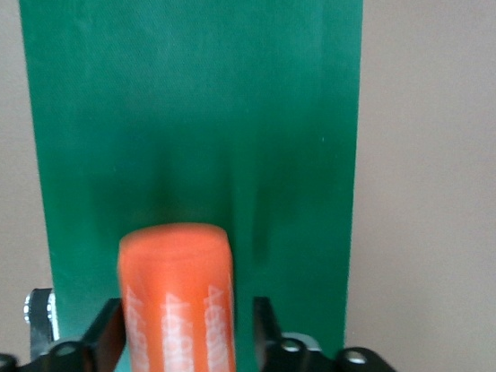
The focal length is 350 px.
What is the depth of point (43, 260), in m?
0.233
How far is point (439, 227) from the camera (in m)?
0.266
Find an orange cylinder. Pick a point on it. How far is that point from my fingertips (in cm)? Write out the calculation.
Where the fingertips would meet: pixel (190, 314), depth: about 16.4 cm
Orange cylinder: pixel (174, 266), depth: about 12.5 cm
Ahead = object depth - fingertip depth = 12.5 - 16.4 = -3.9 cm
Right of the fingertips: about -0.3 cm
Down from the fingertips: about -3.2 cm
Straight-line distance = sqrt(ahead^2 + right^2 + down^2) = sqrt((-3.9)^2 + (-0.3)^2 + (-3.2)^2) = 5.1 cm
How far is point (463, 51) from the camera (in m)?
0.244
